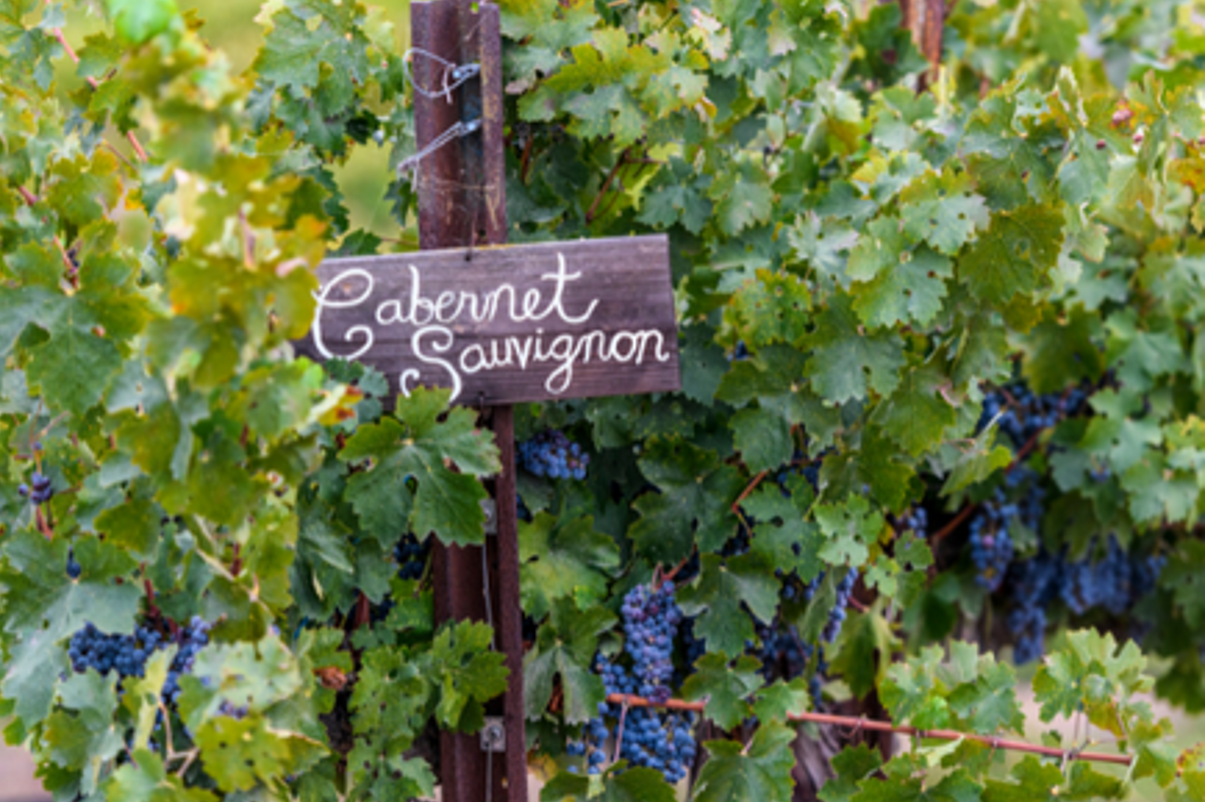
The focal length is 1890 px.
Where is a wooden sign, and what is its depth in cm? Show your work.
Location: (506, 320)
Edge pixels: (315, 320), (676, 320)
Size in pixels = 676 - 315 = 361 px
Real size ≈ 26.1 cm
Depth = focal length · real size / size in pixels = 1890 · 26.1 / 361 = 136.6 cm
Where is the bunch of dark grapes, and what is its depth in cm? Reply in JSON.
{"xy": [648, 684], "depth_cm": 146.5}
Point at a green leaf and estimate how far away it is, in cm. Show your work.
Location: (426, 467)
Edge pixels: (390, 545), (448, 392)
Size in pixels = √((448 - 390)² + (545 - 392)²) = 164 px
Real size ≈ 11.6 cm
Depth = focal length · real size / size in pixels = 1890 · 11.6 / 164 = 133.7 cm
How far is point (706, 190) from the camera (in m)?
1.534
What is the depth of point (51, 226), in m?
1.307
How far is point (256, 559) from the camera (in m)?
1.262
